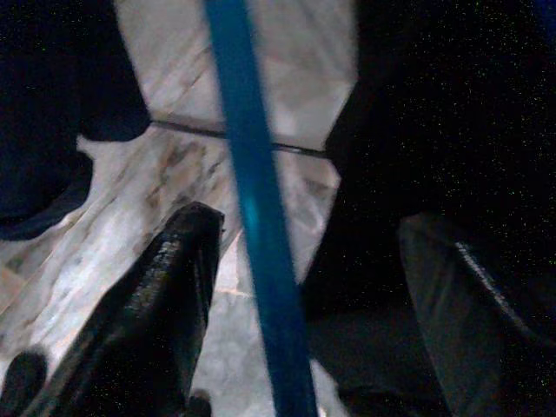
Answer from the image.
[request] So how far is the surface at (x=3, y=351) from the surface at (x=315, y=50), in centimetres? Roughly is fine. Return JSON.
[reply] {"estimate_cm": 97}
[request] How far is the surface at (x=169, y=23) from me, looking through this camera, in centimetres? Roughly is fine. Return JSON.
[reply] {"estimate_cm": 86}
[request] Distance between the surface at (x=129, y=228) and the surface at (x=177, y=112) please
Answer in centimetres. Roughly is fine. Return JSON.
[reply] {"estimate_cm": 29}
[request] I want to know how far the surface at (x=433, y=262) is from the camera. Answer in centimetres. Roughly is fine. Return JSON.
[reply] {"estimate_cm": 8}
[request] I'm checking: the surface at (x=152, y=210) further than 40 cm from the camera? Return JSON.
[reply] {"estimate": true}
